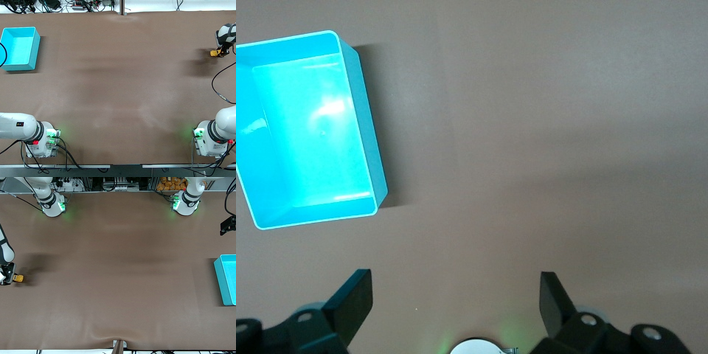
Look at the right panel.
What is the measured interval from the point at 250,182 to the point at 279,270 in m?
0.251

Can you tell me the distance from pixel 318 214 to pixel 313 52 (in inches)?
12.46

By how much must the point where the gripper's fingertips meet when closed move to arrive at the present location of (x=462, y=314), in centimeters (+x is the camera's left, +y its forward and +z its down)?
(2.0, 53.6, 26.9)

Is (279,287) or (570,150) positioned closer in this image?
(570,150)

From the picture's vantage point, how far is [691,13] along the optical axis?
53.3cm

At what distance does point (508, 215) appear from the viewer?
0.636m

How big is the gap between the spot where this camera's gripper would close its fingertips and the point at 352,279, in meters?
0.058

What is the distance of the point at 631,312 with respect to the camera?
2.274ft

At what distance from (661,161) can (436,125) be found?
48.1cm

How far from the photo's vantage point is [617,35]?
0.543 m

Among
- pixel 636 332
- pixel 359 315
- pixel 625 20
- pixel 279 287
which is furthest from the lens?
pixel 279 287

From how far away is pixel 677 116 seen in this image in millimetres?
578

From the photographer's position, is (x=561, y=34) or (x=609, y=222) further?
(x=609, y=222)

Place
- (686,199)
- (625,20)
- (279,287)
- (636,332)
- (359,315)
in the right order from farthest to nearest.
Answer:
(279,287)
(686,199)
(625,20)
(359,315)
(636,332)

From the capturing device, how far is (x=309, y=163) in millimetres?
614

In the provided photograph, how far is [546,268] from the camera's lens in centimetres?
66.7

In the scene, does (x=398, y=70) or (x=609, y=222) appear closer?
(x=398, y=70)

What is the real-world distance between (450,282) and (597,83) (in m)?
0.542

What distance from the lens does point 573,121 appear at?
0.584m

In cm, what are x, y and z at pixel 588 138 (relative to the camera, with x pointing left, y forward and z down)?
(-23.8, 59.2, -8.7)

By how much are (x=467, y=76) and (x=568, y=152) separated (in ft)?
0.853

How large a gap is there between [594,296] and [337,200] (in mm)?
643

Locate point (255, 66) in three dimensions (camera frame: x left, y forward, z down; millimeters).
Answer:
(437, 567, -227)

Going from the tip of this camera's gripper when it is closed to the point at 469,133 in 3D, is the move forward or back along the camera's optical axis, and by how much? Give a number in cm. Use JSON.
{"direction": "forward", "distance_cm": 42.8}

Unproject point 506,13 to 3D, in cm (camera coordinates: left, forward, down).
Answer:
(-6.1, 53.7, -31.5)

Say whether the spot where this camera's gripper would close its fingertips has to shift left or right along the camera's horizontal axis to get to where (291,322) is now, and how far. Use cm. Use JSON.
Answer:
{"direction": "left", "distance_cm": 5.5}

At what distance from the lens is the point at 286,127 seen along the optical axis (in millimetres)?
595
